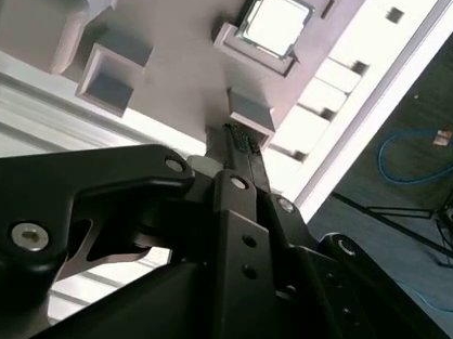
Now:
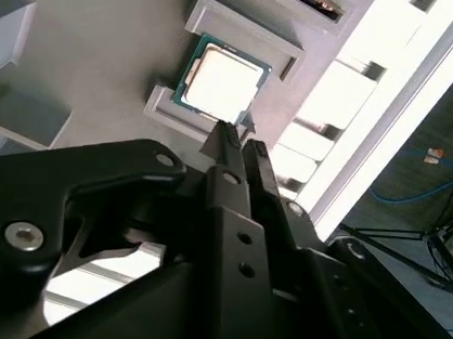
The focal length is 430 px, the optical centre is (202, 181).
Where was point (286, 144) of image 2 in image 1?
[322, 78]
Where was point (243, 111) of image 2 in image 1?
[291, 44]
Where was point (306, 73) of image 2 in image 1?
[340, 14]
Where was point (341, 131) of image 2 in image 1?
[367, 67]
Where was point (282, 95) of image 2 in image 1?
[321, 34]
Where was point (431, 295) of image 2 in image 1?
[439, 275]
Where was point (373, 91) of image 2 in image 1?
[394, 30]
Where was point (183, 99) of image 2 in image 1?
[245, 34]
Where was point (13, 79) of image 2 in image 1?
[110, 21]
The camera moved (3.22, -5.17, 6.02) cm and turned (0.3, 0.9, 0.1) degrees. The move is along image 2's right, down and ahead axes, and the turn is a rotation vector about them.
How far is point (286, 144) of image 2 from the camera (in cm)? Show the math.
In image 1: (322, 78)
Lens distortion: small
With the camera's turn undone = (322, 78) rotated by (-0.3, -0.9, -0.1) degrees = (314, 81)
Shift in y = 81 − 144 = -63 px
Pixels from centre = 81 − 181 = -100 px
Depth = (focal length × move down − pixels from centre × move ahead) / shift = (430 × (-5.17) − (-100) × 6.02) / (-63) = (-2223.1 − (-602)) / (-63) = -1621.1 / (-63) = 25.7 cm
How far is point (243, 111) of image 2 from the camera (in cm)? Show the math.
In image 1: (291, 44)
Lens distortion: small
With the camera's turn undone = (291, 44) rotated by (-0.3, -0.9, -0.1) degrees = (284, 47)
Shift in y = 47 − 111 = -64 px
Pixels from centre = 47 − 181 = -134 px
Depth = (focal length × move down − pixels from centre × move ahead) / shift = (430 × (-5.17) − (-134) × 6.02) / (-64) = (-2223.1 − (-806.68)) / (-64) = -1416.42 / (-64) = 22.1 cm
